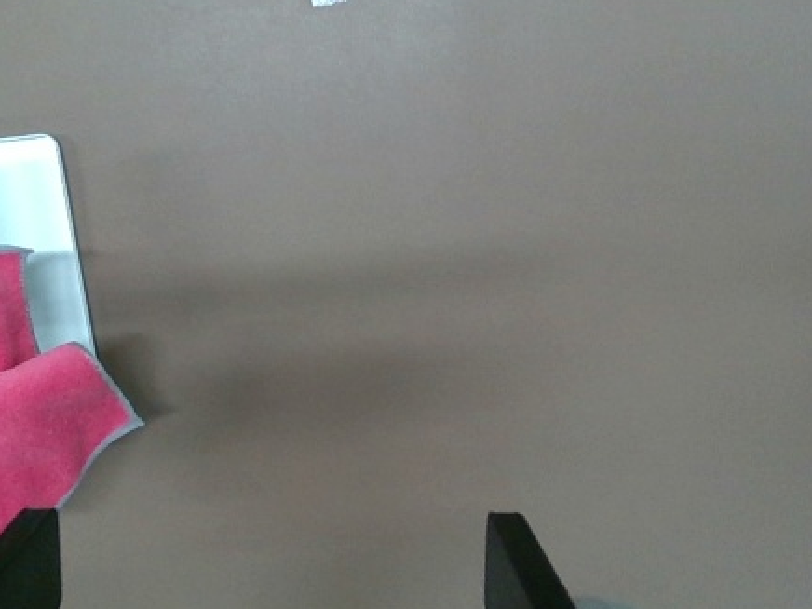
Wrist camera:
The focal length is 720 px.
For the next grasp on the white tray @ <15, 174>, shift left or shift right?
left
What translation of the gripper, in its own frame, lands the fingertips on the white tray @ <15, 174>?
0.209 m left, then 0.087 m up, then 0.358 m forward
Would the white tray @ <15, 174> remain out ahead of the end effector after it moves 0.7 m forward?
no
